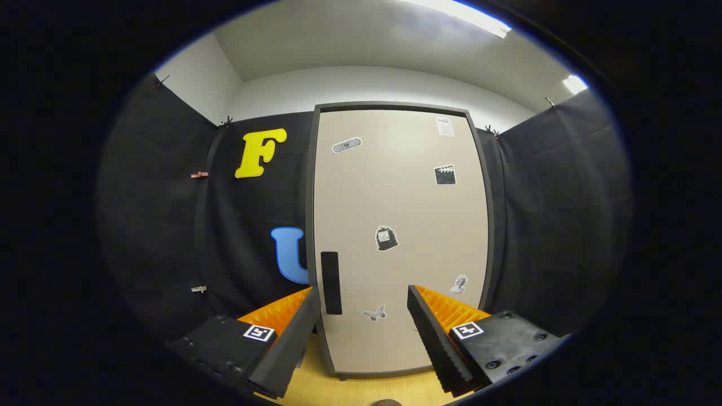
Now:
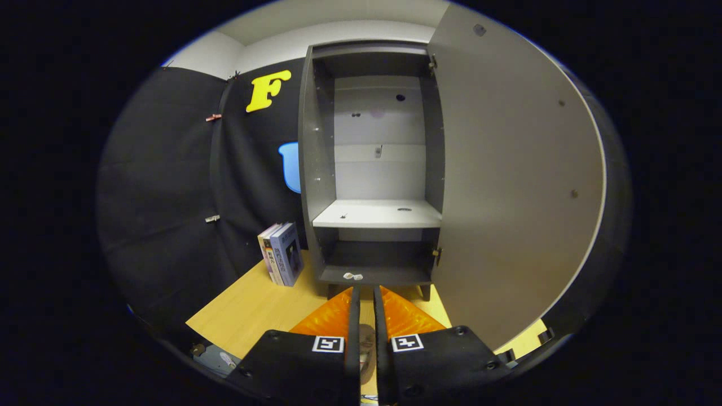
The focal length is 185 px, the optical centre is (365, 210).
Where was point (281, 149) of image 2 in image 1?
[274, 232]
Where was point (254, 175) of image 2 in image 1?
[242, 253]
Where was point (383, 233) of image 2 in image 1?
hidden
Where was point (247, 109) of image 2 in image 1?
[236, 174]
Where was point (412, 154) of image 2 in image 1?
hidden
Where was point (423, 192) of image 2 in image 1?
hidden
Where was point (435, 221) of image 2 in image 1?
hidden
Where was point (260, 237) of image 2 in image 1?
hidden
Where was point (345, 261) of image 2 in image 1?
hidden
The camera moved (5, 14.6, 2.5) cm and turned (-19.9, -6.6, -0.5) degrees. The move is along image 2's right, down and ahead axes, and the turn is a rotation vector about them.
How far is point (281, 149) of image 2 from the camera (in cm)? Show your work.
In image 1: (274, 232)
Lens distortion: too large to triangulate
Depth ≈ 69.5 cm
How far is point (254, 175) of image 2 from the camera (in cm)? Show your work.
In image 1: (242, 253)
Lens distortion: too large to triangulate
Depth ≈ 71.2 cm
